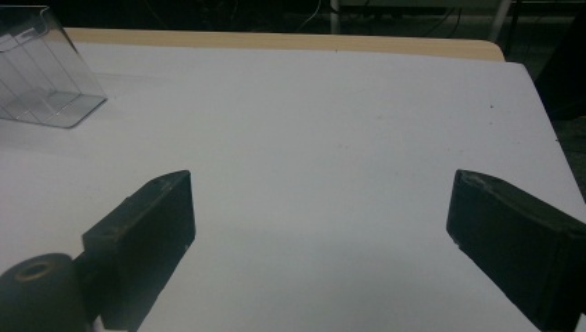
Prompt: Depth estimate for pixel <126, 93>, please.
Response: I'd say 35.3 cm.

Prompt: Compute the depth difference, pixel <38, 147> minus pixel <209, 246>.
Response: Pixel <38, 147> is 9.7 cm farther back.

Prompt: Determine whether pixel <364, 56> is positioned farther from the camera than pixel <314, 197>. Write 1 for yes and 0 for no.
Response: 1

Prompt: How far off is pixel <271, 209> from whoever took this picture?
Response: Around 21.8 cm.

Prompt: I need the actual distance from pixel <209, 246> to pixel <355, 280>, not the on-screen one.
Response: Roughly 9.8 cm in a straight line.

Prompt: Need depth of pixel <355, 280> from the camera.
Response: Its depth is about 17.7 cm.

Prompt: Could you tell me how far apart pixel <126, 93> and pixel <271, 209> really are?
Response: Roughly 25.5 cm.

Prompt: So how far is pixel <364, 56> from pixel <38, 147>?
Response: Estimated: 36.2 cm.

